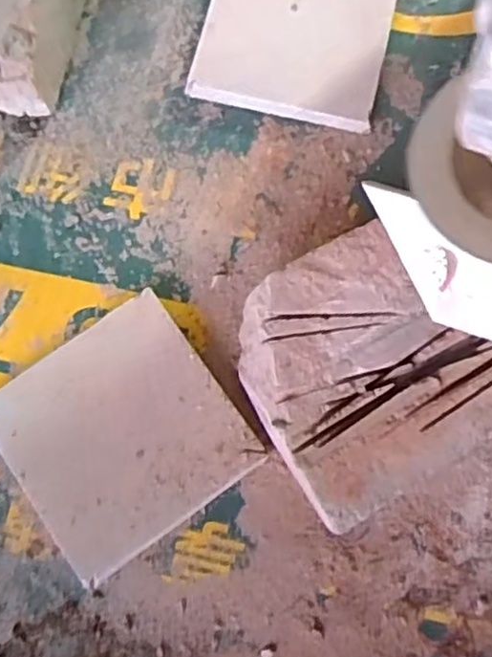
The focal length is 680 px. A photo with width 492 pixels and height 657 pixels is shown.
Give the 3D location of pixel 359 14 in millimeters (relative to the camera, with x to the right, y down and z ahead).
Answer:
(62, -170, 367)

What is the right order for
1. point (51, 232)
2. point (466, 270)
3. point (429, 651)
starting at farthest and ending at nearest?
point (51, 232) > point (429, 651) > point (466, 270)

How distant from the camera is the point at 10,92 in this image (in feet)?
1.12

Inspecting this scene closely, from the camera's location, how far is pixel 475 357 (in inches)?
11.17

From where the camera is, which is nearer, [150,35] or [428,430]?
[428,430]

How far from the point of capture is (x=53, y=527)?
0.993 feet

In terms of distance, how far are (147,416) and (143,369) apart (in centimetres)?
2.2

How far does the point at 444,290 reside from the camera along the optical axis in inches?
10.79

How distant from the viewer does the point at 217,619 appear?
303 mm

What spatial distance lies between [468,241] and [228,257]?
12.6 centimetres

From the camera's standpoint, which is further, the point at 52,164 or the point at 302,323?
the point at 52,164

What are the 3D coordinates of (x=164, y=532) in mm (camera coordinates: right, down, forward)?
(-36, 91, 307)

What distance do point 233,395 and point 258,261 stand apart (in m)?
0.07

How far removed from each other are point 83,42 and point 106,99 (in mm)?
38

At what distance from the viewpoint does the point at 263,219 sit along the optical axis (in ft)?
1.14

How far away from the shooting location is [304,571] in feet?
1.00

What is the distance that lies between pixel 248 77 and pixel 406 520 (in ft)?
0.77

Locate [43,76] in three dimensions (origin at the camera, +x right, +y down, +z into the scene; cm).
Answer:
(-10.1, -12.5, 33.8)

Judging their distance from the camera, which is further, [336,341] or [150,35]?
[150,35]

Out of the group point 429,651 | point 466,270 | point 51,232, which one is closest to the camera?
point 466,270

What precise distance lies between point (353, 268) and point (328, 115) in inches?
4.11

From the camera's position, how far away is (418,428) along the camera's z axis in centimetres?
27.5

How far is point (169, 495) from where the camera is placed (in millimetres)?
306
